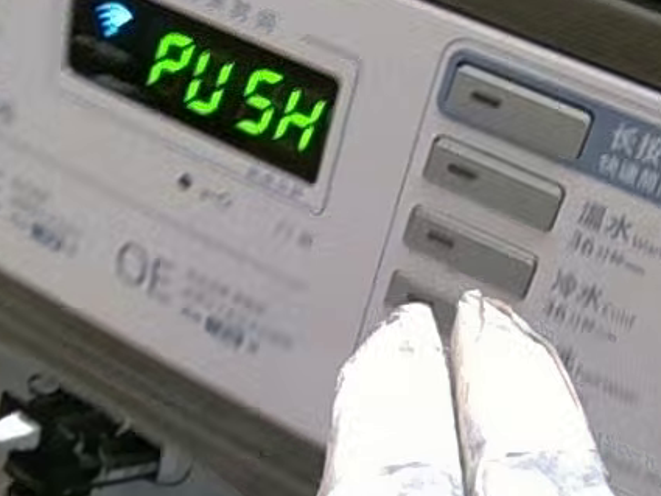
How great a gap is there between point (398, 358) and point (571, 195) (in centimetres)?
8.4

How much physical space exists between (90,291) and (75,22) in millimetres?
66

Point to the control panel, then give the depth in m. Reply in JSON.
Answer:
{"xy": [360, 215], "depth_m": 0.207}

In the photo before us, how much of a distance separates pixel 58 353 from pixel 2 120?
0.208 ft

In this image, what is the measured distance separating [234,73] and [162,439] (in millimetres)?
104

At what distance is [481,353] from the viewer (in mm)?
112

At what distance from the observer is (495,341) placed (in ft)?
0.370

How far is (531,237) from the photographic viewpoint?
0.622 feet

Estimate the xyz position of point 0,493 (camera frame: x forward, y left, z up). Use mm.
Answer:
(327, 109, -81)

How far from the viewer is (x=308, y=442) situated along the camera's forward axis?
23.5 centimetres

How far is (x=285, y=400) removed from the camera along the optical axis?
235 millimetres

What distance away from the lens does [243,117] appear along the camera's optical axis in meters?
0.215

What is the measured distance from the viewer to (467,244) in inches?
7.71

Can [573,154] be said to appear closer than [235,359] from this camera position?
Yes

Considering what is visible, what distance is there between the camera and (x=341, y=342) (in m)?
0.220

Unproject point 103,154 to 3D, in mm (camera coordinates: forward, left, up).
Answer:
(239, 53, 21)
